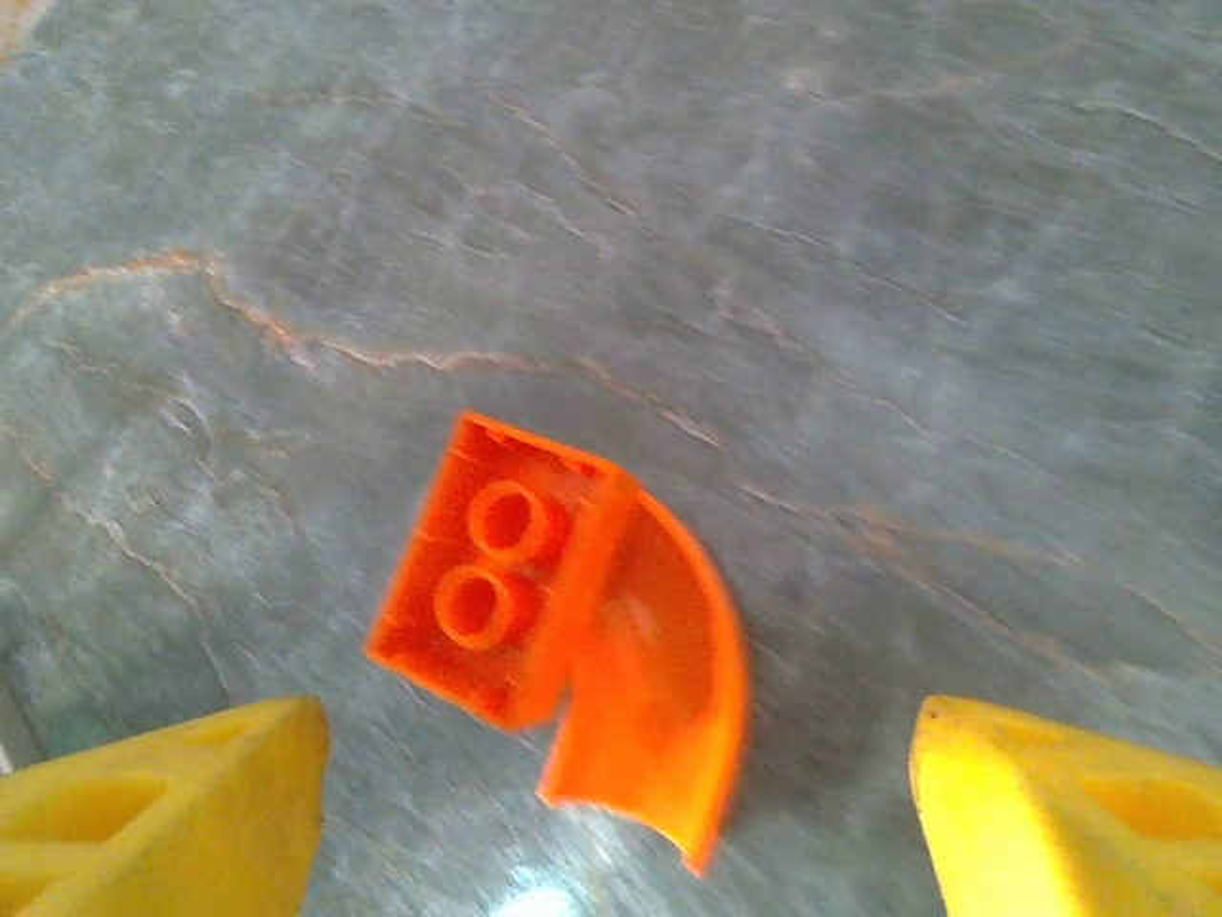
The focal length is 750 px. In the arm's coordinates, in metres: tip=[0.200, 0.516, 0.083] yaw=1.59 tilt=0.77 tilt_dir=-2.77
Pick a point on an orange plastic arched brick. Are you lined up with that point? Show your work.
Orange plastic arched brick: pixel (554, 614)
Spot straight below the gripper: (707, 706)
Offset right in the picture: about -0.021 m
Offset up in the picture: about 0.016 m
Picture right, in the arm's axes = (cos(yaw), sin(yaw)) = (cos(1.59), sin(1.59)) = (-0.019, 1.000)
Picture up, in the arm's axes = (-sin(yaw), cos(yaw)) = (-1.000, -0.019)
Move = offset right * picture right + offset up * picture up = -0.021 * (-0.019, 1.000) + 0.016 * (-1.000, -0.019) = (-0.016, -0.021) m
New position = tip + move = (0.200, 0.516) + (-0.016, -0.021) = (0.184, 0.495) m
Distance to move = sqrt((-0.016)^2 + (-0.021)^2) = 0.026 m
Lined up (within 0.02 m)? 0.026 >= 0.02, so no
